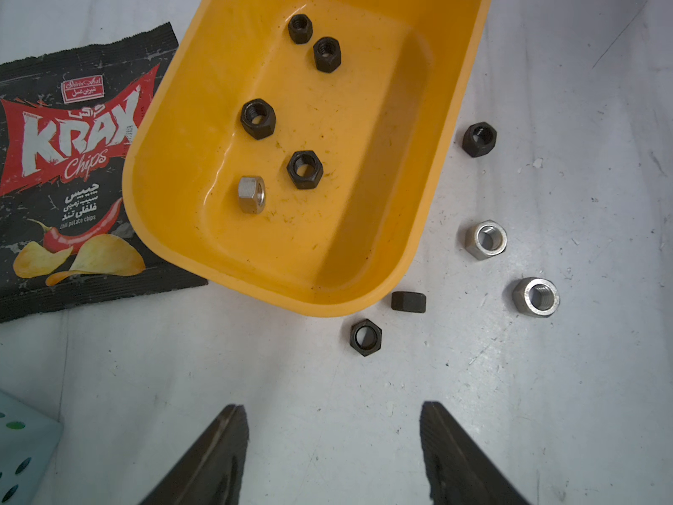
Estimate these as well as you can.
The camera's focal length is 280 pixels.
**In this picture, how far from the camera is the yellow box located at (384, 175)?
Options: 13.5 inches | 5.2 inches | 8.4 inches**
8.4 inches

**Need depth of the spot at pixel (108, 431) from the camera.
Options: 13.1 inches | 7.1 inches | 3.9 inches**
7.1 inches

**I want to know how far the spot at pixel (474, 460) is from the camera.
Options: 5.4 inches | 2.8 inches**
2.8 inches

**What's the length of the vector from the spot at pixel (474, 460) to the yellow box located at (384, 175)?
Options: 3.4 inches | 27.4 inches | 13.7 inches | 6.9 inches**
6.9 inches

